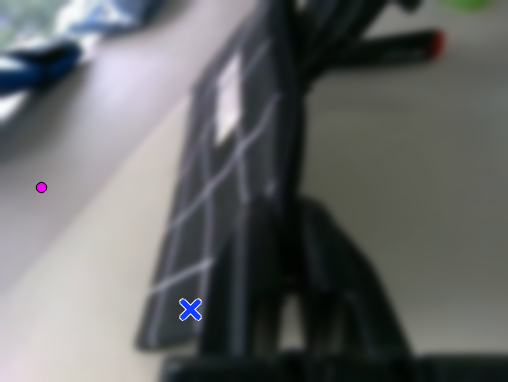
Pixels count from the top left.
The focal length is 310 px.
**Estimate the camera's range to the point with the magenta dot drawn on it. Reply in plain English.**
Roughly 10.2 inches.

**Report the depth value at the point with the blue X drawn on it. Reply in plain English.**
5.2 inches or so.

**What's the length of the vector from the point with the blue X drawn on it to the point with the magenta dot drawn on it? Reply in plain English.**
Estimated: 8.1 inches.

